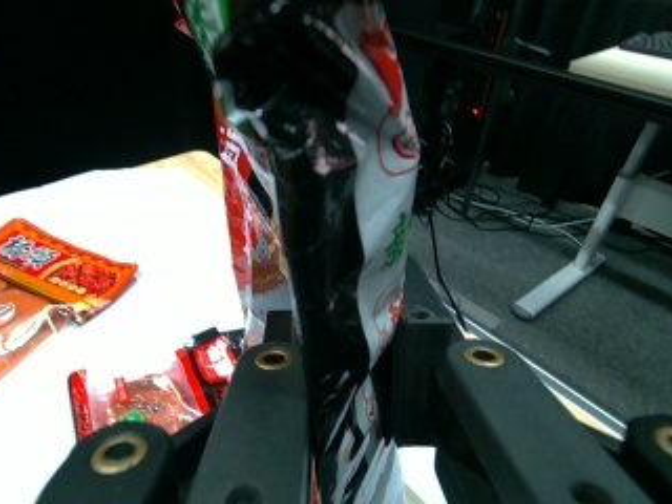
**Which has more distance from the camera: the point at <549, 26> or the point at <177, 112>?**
The point at <549, 26>.

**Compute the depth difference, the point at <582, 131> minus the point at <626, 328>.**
37 cm.

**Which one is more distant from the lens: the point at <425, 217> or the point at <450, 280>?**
The point at <425, 217>.

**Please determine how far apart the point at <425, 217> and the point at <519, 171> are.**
57 cm.

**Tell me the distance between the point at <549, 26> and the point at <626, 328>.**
113 cm.

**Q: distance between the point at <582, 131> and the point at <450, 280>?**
84 cm.

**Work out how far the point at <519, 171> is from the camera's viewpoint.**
208 cm.

